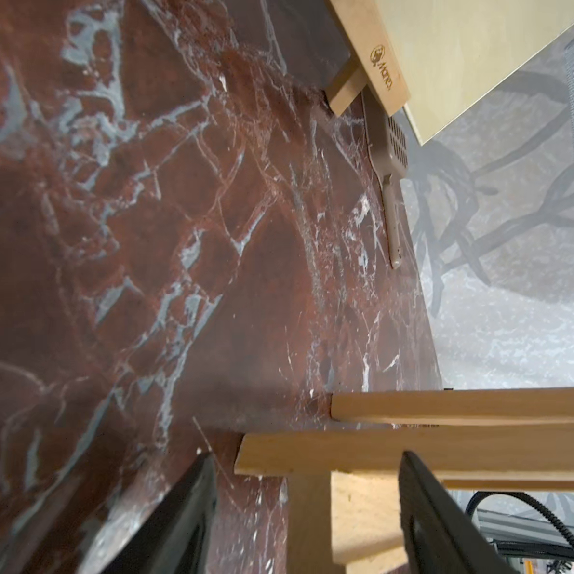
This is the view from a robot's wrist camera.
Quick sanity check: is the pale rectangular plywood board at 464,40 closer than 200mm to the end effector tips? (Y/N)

N

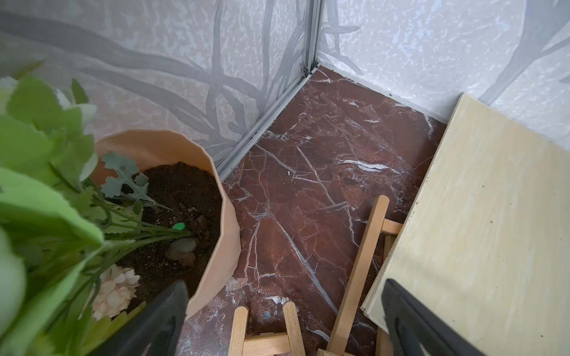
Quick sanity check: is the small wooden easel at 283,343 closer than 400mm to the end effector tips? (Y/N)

Y

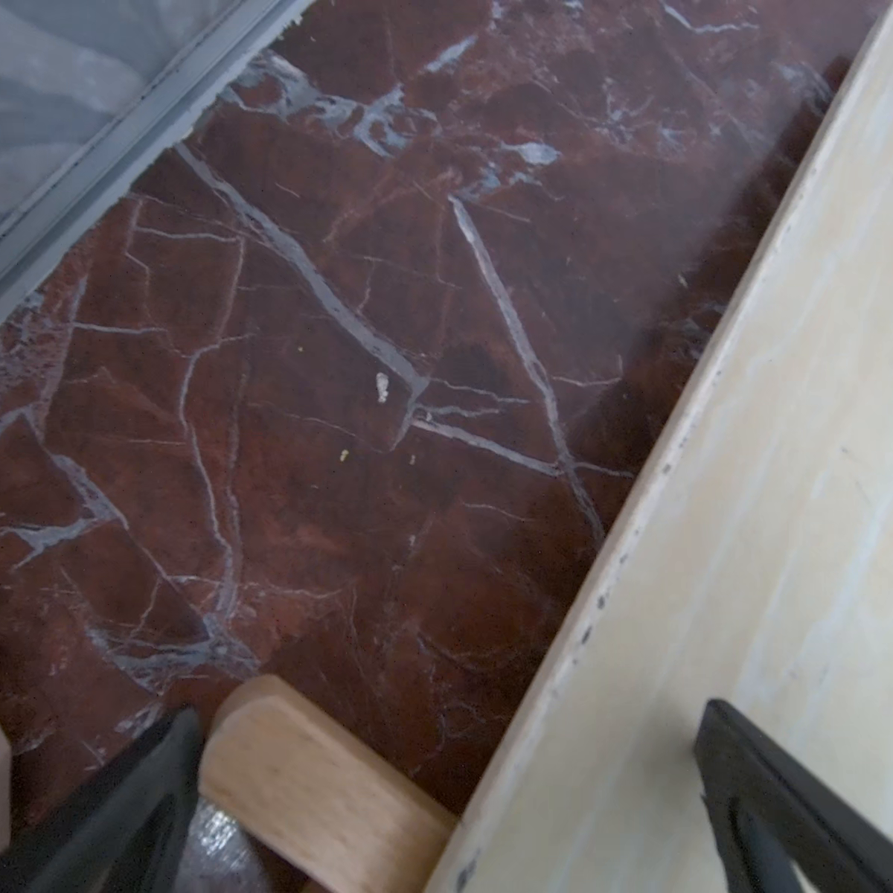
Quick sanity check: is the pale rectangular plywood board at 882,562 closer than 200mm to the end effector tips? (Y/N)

Y

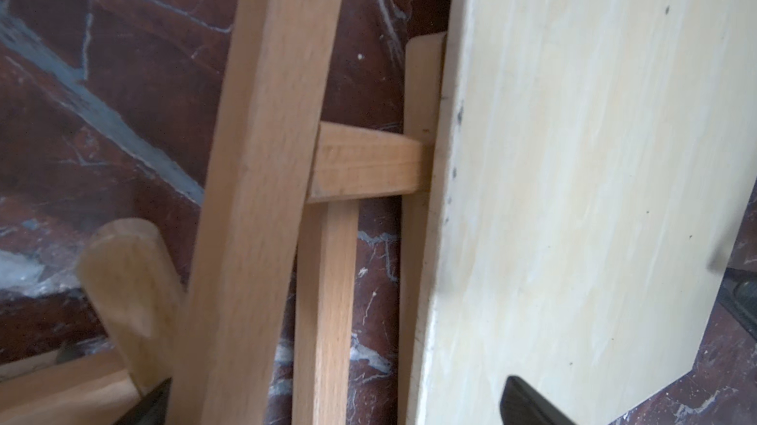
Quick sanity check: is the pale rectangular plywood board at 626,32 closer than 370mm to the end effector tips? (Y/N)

Y

